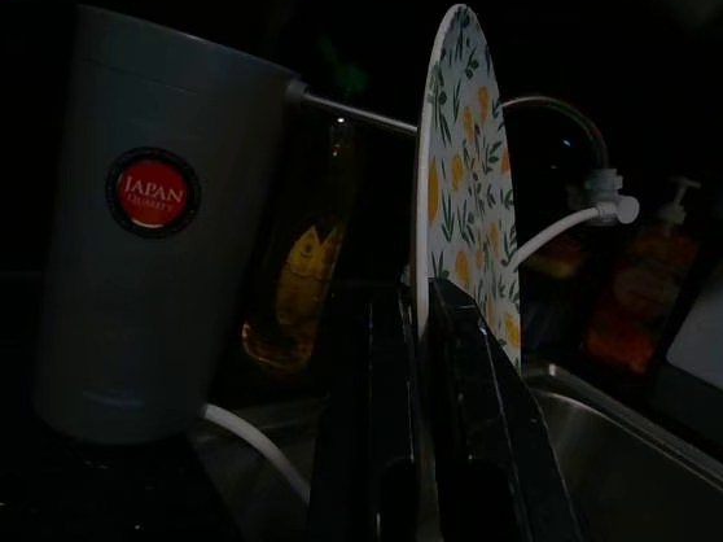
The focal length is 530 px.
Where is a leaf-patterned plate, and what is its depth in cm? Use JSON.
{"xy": [474, 234], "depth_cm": 18.6}
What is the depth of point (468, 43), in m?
0.174
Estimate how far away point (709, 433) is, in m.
0.623
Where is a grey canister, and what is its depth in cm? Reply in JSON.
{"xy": [175, 114], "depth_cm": 26.6}
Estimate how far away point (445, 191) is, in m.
0.138
